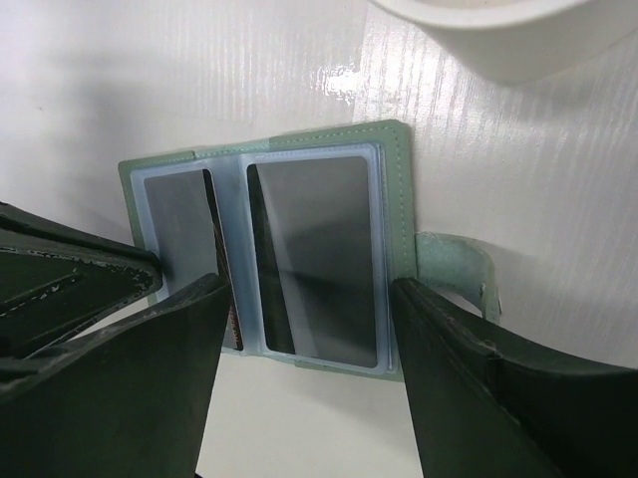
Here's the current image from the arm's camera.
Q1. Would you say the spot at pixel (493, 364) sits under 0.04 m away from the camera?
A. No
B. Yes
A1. A.

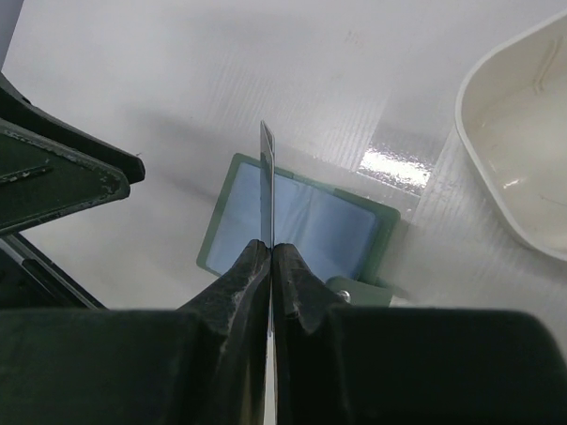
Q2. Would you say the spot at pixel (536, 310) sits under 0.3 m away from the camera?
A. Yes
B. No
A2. A.

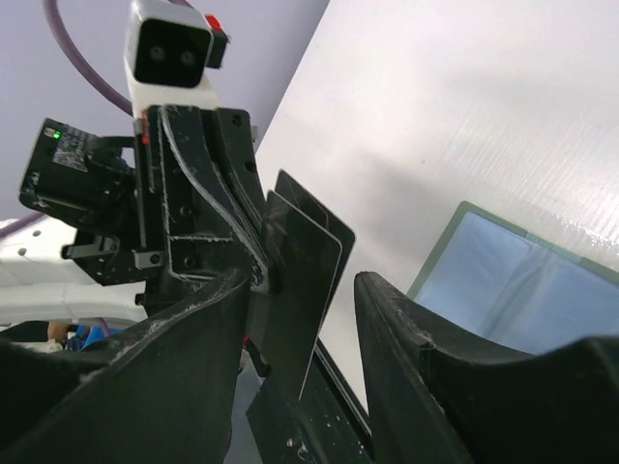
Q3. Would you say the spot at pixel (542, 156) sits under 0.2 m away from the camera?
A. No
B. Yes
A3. A.

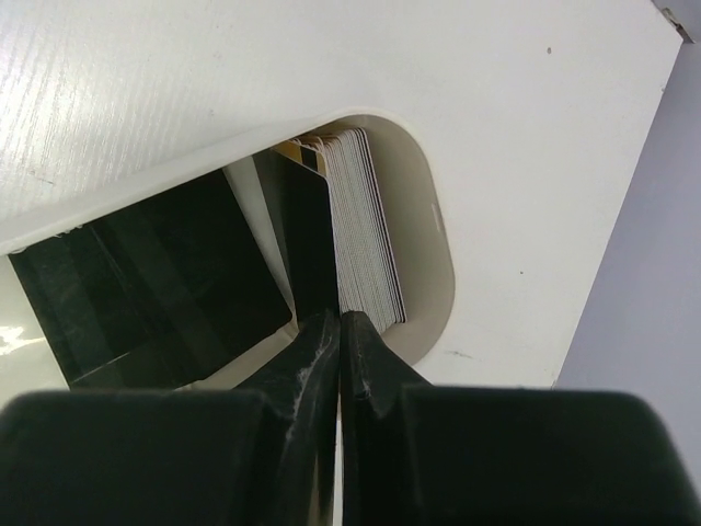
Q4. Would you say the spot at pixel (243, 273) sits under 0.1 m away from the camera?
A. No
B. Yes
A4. A.

